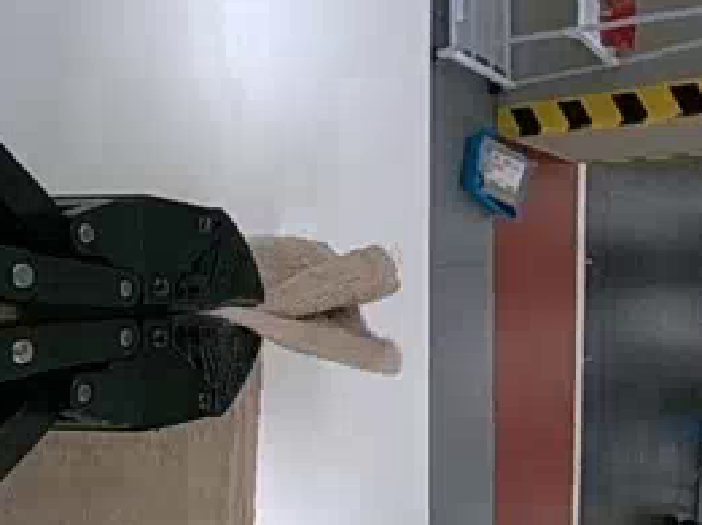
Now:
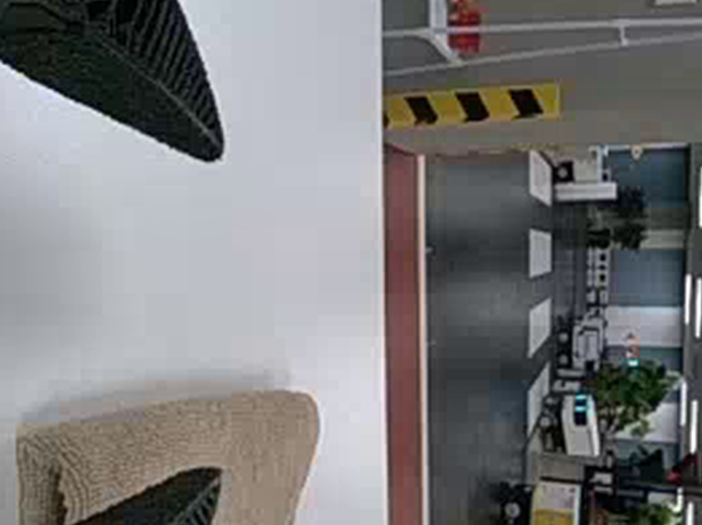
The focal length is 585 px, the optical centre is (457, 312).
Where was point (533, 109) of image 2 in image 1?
[699, 105]
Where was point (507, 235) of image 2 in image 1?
[682, 248]
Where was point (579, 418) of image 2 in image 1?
out of view
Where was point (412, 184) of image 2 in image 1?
[571, 193]
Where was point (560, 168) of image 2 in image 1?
out of view
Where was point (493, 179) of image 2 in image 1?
[668, 188]
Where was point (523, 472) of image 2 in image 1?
[694, 507]
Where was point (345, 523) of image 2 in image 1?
out of view
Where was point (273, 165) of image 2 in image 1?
[253, 139]
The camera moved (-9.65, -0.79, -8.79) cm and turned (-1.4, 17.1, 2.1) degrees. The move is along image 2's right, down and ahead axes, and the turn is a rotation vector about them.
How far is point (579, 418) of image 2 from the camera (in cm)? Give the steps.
Same point in image 1: out of view, so can't triangulate
Estimated depth ≈ 740.3 cm
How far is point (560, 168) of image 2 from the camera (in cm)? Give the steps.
Same point in image 1: out of view, so can't triangulate
Estimated depth ≈ 904.5 cm
